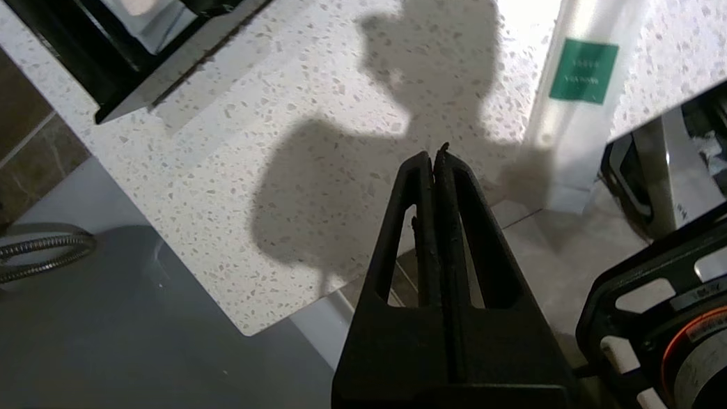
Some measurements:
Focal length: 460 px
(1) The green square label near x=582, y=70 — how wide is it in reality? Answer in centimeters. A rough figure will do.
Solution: 3 cm wide.
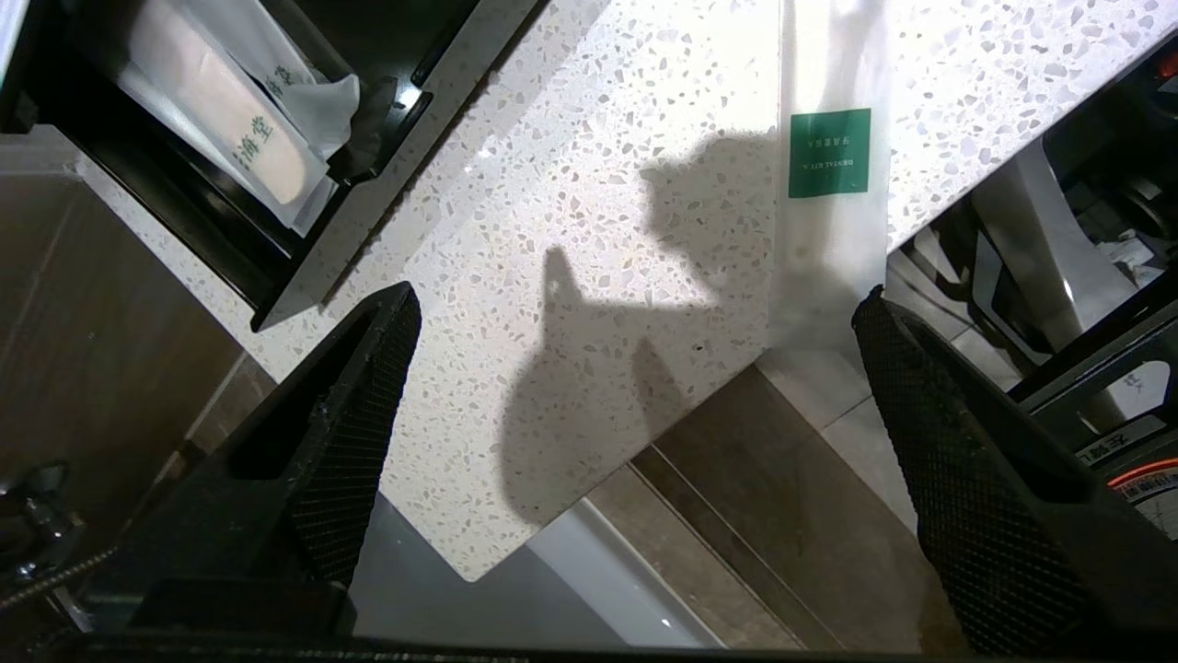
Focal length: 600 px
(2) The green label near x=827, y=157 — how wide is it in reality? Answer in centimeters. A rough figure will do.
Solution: 3 cm wide.
